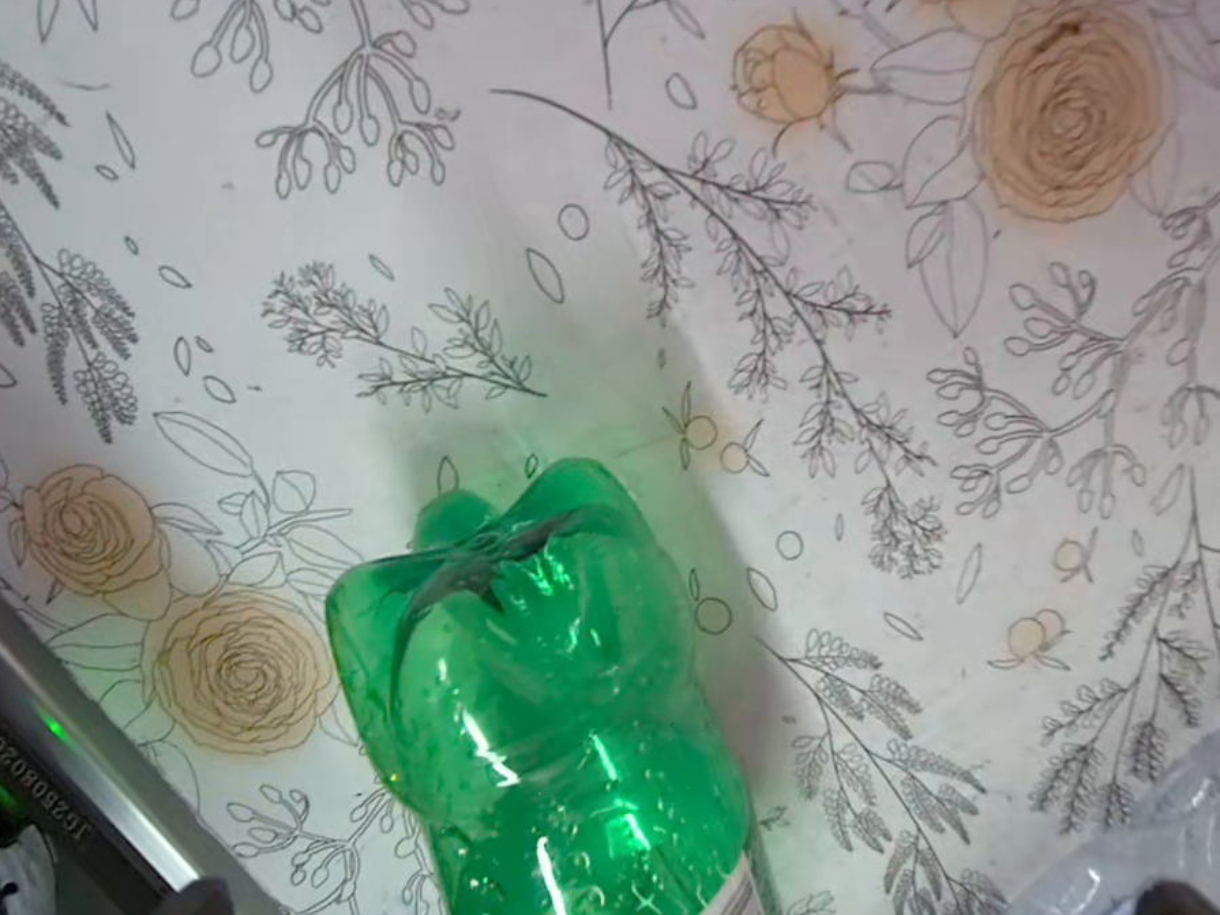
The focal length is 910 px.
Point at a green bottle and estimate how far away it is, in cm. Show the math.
Pixel: (515, 636)
Opposite edges: (440, 885), (746, 793)
Size in the image = sqrt((746 - 440)^2 + (885 - 793)^2) = 320 px
Real size ≈ 5.2 cm
Distance from the camera = focal length * real size / size in the image = 910 * 5.2 / 320 = 14.8 cm
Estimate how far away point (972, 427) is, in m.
0.20
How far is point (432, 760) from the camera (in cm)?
14.4
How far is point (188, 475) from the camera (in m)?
0.18
